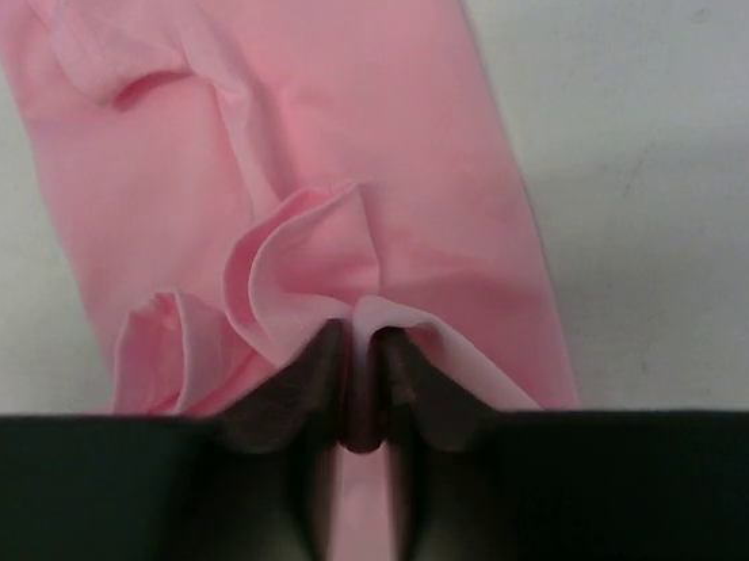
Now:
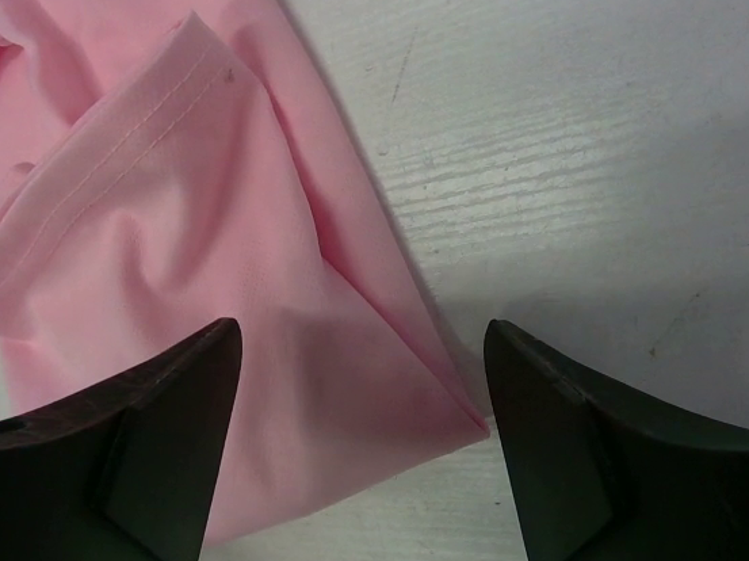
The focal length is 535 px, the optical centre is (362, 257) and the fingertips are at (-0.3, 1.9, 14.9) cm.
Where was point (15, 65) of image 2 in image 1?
[171, 90]
